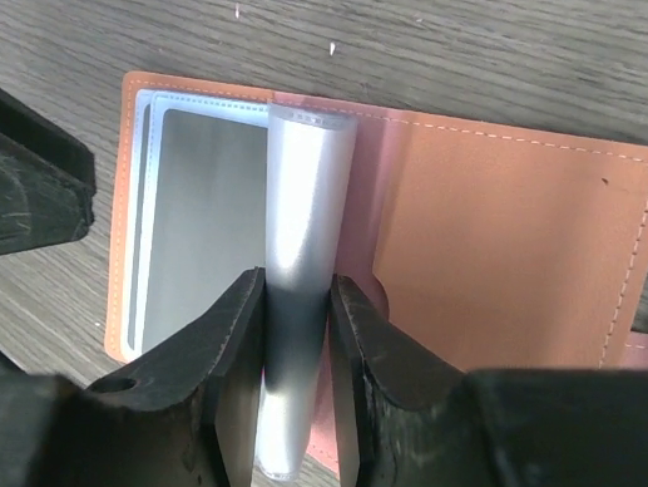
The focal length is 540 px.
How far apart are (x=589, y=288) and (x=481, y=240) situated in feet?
0.082

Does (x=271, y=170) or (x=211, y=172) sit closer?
(x=271, y=170)

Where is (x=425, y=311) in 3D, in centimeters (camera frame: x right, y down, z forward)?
(2.5, 1.7, 13.7)

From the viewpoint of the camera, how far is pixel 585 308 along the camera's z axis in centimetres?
12.1

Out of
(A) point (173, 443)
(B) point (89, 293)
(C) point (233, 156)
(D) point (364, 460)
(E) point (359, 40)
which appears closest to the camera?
(A) point (173, 443)

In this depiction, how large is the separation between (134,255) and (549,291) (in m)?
0.137

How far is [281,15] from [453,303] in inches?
3.66

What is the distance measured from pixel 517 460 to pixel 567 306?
3.95 inches

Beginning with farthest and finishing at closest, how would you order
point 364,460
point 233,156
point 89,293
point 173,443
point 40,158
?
point 89,293 → point 233,156 → point 40,158 → point 364,460 → point 173,443

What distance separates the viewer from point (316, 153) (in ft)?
0.382

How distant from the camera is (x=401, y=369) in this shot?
3.28 inches

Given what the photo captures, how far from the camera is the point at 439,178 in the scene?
13.1 cm

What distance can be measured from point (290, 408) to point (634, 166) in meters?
0.099

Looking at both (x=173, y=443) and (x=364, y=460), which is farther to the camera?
(x=364, y=460)

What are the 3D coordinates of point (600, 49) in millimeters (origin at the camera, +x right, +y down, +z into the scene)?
(60, -42, 118)

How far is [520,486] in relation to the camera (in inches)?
1.24

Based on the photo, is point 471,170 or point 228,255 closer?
point 471,170

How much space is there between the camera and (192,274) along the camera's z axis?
181 mm

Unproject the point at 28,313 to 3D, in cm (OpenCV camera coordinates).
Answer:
(-13.0, 3.1, 23.4)

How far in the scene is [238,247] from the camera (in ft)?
0.556

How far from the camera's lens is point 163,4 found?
17.2 centimetres

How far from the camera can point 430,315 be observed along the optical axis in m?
0.137

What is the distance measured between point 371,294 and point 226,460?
0.069 metres
